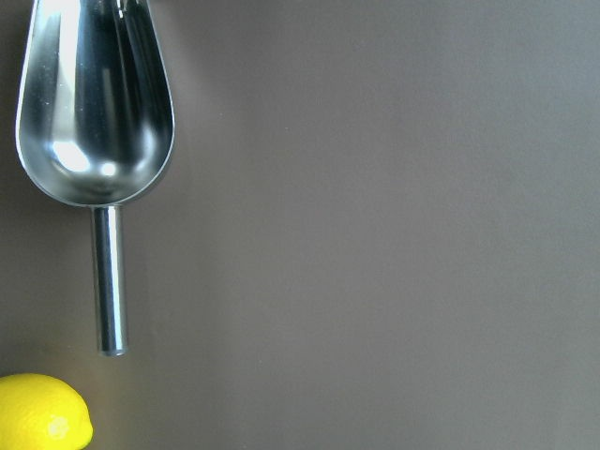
How far apart are the point at (330, 191) and the point at (404, 35) in real space, point to point? Use centimeters.
11.7 centimetres
What's the depth of the point at (404, 35) in this frame? Use centimeters.
29.4 centimetres
Say whether the point at (227, 382) is located less than 76 centimetres from the camera that shot this. (yes/no)
yes
How far away from the viewer does the point at (489, 359) sit? Use centimeters.
34.0 centimetres
How far from the camera would you say the point at (330, 191) is? Use centimeters.
31.4 centimetres
How far back from the lens is the point at (265, 364)? Use centimeters.
33.8 centimetres
I'd like the distance from the camera to the point at (31, 408). Use centimeters.
29.1 centimetres
